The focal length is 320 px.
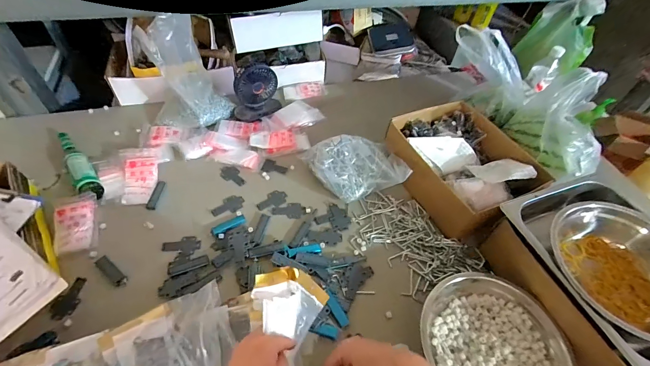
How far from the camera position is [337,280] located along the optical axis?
64.7 cm

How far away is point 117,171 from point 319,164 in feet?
1.586

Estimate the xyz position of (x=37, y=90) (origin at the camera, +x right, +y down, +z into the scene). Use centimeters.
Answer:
(-77.4, -25.0, 85.9)

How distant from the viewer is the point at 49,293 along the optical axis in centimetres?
48.1

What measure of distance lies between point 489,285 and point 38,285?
2.508 ft

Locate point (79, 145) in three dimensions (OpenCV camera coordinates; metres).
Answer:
(-0.639, -0.098, 0.832)

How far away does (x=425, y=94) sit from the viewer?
1.068 meters

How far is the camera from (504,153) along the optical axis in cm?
79.2

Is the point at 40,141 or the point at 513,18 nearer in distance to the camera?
the point at 40,141

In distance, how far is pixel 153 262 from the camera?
0.644 metres

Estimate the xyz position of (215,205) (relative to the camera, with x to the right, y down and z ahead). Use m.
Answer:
(-0.259, 0.054, 0.754)

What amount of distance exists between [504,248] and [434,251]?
0.135 metres

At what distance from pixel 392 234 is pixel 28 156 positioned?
90.0cm

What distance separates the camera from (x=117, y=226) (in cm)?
68.6

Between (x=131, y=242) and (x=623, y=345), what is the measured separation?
2.836 ft

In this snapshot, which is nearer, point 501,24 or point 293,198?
point 293,198

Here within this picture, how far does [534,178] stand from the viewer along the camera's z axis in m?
0.723

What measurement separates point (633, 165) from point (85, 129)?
1.557 metres

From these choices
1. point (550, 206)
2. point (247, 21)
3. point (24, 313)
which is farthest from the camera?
point (247, 21)

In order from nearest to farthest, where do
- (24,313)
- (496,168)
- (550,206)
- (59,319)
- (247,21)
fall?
(24,313) → (59,319) → (550,206) → (496,168) → (247,21)

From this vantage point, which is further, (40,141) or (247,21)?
(247,21)

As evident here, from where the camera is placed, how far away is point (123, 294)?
0.600 m

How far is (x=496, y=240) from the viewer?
0.660 meters
